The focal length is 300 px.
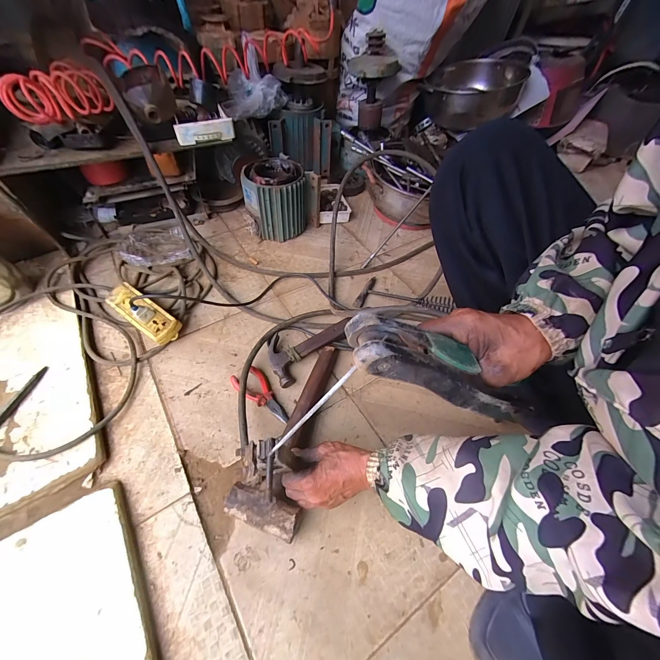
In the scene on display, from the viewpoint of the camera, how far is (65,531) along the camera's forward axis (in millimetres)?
420

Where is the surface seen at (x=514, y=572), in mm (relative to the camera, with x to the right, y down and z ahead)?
(159, 209, 257)

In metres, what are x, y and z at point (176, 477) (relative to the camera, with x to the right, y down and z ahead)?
(-0.243, 0.233, 0.472)

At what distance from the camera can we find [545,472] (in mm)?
243

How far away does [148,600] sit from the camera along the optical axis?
0.386 meters

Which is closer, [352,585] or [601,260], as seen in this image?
[601,260]

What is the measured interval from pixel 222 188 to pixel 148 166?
0.241 metres

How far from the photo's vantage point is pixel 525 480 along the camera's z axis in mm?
252

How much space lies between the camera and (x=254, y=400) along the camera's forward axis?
1.774 ft

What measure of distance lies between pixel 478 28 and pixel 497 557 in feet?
4.812

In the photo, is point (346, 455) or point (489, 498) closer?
point (489, 498)

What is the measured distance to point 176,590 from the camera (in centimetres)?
39.4

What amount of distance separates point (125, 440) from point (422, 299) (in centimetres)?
62.8

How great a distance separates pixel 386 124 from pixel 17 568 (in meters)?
1.402

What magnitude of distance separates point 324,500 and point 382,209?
757 mm

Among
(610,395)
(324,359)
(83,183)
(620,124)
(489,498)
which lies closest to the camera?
(610,395)

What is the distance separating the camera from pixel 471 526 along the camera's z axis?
0.973ft

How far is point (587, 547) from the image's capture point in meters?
0.199

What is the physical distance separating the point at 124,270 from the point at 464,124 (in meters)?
1.131

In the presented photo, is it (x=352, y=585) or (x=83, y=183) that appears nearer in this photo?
(x=352, y=585)

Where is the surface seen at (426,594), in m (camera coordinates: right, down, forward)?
(0.130, 0.356, 0.403)

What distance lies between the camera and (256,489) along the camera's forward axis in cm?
43.2

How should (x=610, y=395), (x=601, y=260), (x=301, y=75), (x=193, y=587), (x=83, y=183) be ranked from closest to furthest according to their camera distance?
(x=610, y=395)
(x=601, y=260)
(x=193, y=587)
(x=83, y=183)
(x=301, y=75)
